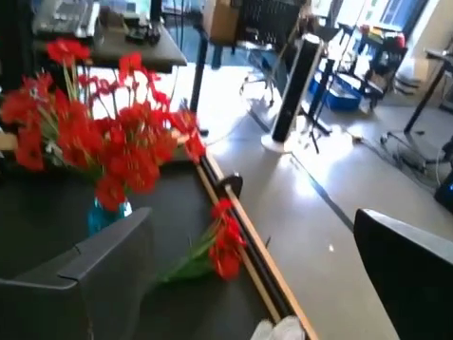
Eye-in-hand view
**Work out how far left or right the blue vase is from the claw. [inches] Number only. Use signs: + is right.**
-8.5

